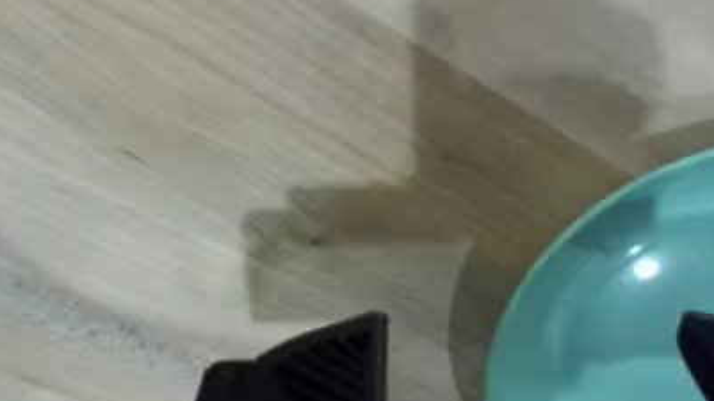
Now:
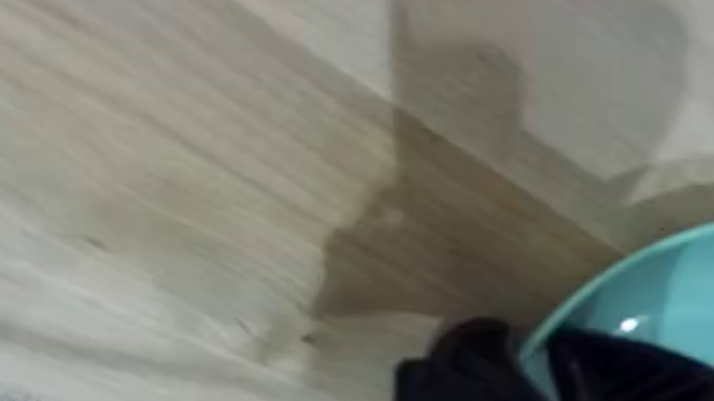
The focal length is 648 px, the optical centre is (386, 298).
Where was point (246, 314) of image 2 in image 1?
[260, 219]
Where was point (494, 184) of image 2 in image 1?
[468, 90]
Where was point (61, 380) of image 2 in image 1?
[105, 285]
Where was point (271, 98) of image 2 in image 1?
[272, 20]
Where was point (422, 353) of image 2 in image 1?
[417, 254]
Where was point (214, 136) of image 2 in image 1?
[226, 55]
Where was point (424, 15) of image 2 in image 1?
out of view
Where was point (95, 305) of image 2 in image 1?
[132, 214]
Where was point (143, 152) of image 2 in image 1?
[168, 72]
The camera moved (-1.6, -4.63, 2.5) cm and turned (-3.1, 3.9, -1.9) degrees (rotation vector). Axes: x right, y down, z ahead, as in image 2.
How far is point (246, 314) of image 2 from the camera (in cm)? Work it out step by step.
In image 1: (260, 219)
Lens distortion: small
Without the rotation = (260, 219) rotated by (3.1, -3.9, 1.9) degrees = (216, 177)
Shift in y = 177 - 314 = -137 px
Pixels from centre = 177 - 298 = -121 px
Depth = (focal length * move down - pixels from centre * move ahead) / shift = (648 * (-4.63) - (-121) * 2.5) / (-137) = (-3000.24 - (-302.5)) / (-137) = -2697.74 / (-137) = 19.7 cm
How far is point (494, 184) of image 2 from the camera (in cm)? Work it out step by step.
In image 1: (468, 90)
Lens distortion: small
Without the rotation = (468, 90) rotated by (3.1, -3.9, 1.9) degrees = (432, 54)
Shift in y = 54 - 184 = -130 px
Pixels from centre = 54 - 298 = -244 px
Depth = (focal length * move down - pixels from centre * move ahead) / shift = (648 * (-4.63) - (-244) * 2.5) / (-130) = (-3000.24 - (-610)) / (-130) = -2390.24 / (-130) = 18.4 cm
